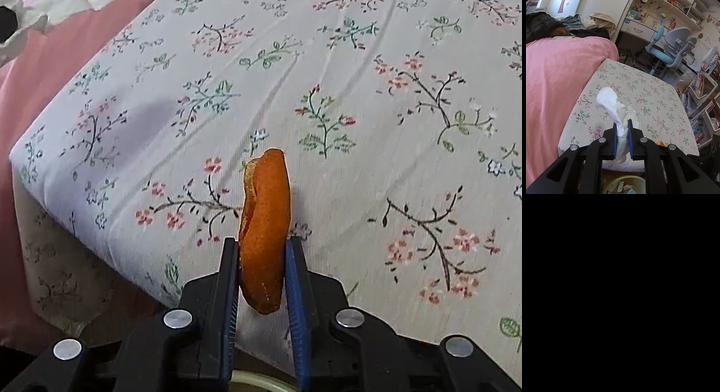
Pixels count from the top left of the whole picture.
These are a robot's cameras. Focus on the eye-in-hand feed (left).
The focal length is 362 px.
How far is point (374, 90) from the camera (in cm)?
19.3
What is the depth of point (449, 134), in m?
0.16
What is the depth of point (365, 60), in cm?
21.1
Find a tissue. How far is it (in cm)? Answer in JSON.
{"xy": [48, 9], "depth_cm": 15.5}
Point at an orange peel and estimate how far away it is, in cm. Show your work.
Location: (265, 227)
Edges: (239, 229), (288, 233)
Size in the image = √((288 − 239)² + (233 − 229)²) = 49 px
True size ≈ 1.8 cm
Distance = focal length × true size / size in the image = 362 × 1.8 / 49 = 13.3 cm
